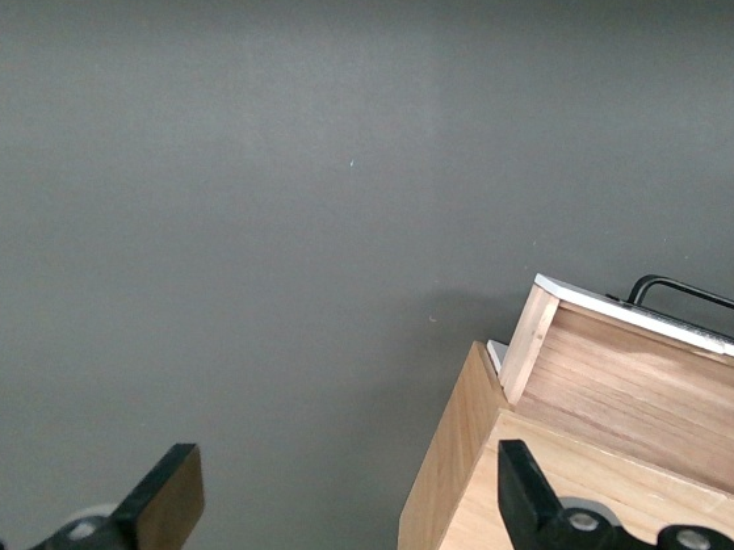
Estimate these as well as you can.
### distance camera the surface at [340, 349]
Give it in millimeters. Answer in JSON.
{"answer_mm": 623}

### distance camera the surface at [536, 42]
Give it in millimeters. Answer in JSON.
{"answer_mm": 544}

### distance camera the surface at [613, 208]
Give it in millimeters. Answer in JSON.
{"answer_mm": 562}

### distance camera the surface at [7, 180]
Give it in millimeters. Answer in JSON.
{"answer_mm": 637}

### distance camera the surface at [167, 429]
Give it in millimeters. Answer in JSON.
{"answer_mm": 667}

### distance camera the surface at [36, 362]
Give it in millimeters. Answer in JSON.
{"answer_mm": 672}

